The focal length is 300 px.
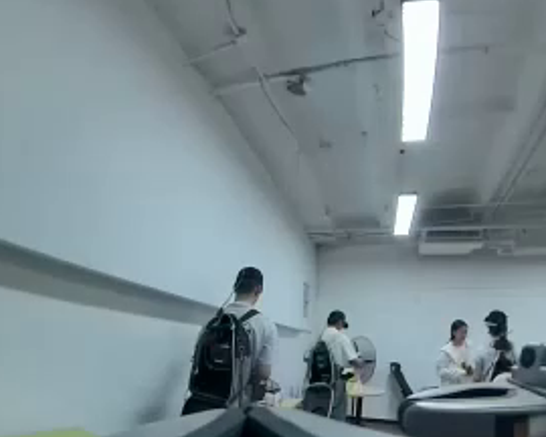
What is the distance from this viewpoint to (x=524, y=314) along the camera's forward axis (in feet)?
12.947

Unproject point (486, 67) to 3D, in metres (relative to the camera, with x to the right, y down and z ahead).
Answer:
(1.580, -1.154, 1.988)

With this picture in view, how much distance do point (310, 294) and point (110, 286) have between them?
361.1 centimetres

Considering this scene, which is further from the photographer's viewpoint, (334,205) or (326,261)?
(326,261)

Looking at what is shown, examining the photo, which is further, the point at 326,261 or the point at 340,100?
the point at 326,261

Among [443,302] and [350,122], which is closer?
[350,122]

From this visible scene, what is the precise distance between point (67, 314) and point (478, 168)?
390.2 centimetres

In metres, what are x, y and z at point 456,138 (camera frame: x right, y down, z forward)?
(1.767, -0.807, 2.775)

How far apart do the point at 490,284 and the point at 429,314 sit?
111.9cm

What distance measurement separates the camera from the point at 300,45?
1.995 m

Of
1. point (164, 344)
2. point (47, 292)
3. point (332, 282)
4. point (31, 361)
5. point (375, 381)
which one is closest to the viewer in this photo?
point (31, 361)

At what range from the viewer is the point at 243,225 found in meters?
2.595

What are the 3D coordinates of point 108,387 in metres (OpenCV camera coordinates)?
(-0.824, 0.834, 1.248)

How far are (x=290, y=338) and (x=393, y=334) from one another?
179.6 centimetres

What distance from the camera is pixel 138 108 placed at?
1.498 metres

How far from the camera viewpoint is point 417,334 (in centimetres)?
427.2

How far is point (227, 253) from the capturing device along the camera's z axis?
2.281 meters

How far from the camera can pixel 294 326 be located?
12.288 feet

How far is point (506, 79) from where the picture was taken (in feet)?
6.666

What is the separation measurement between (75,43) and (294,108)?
5.968 feet

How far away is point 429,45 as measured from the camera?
1512 mm

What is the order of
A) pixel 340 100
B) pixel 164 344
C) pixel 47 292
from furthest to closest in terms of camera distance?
pixel 340 100 → pixel 164 344 → pixel 47 292

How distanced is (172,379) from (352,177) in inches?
112.08
